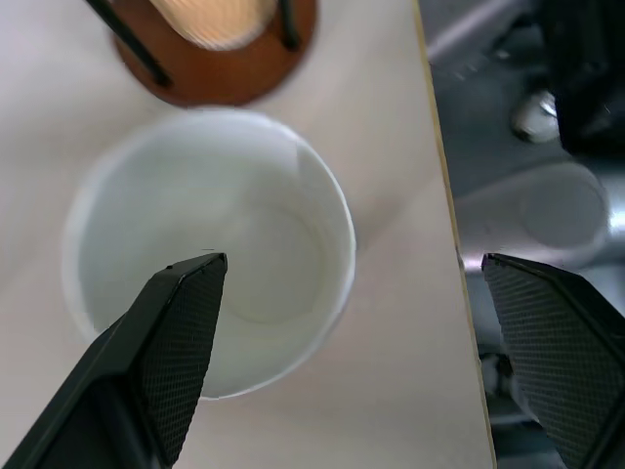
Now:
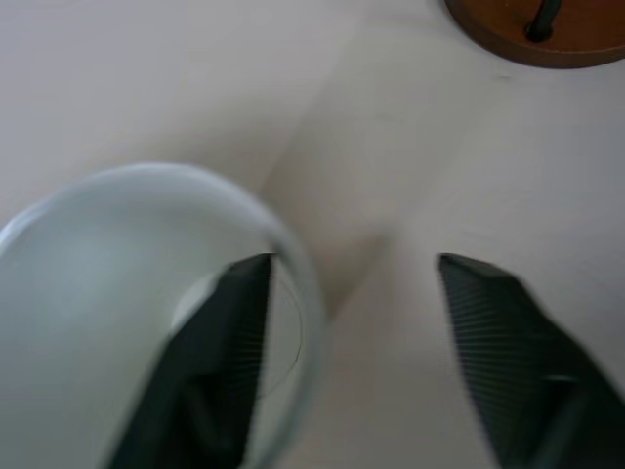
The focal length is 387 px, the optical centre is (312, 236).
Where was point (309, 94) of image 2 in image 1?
[7, 97]
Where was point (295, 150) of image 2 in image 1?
out of view
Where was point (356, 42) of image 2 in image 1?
[56, 56]
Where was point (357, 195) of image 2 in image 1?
[31, 195]
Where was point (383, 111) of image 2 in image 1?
[66, 124]
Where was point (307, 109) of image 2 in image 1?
[4, 111]
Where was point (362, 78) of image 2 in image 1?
[55, 91]
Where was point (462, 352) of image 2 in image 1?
on the gripper
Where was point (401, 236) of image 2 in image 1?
[57, 234]
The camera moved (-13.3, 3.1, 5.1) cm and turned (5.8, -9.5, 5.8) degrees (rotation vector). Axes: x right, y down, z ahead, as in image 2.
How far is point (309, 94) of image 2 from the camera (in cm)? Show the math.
Same point in image 1: (7, 97)
Lens distortion: small
With the camera's turn undone = (7, 97) rotated by (-5.8, 9.5, -5.8) degrees = (97, 176)
Parallax in x = 97 - 309 = -212 px
Pixels from centre = 97 - 312 = -215 px
Depth = (focal length × move right - pixels from centre × move ahead) / parallax = (387 × (-13.3) - (-215) × 5.1) / (-212) = (-5147.1 - (-1096.5)) / (-212) = -4050.6 / (-212) = 19.1 cm
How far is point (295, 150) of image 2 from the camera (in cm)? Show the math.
Same point in image 1: out of view, so can't triangulate
Estimated depth ≈ 18.3 cm
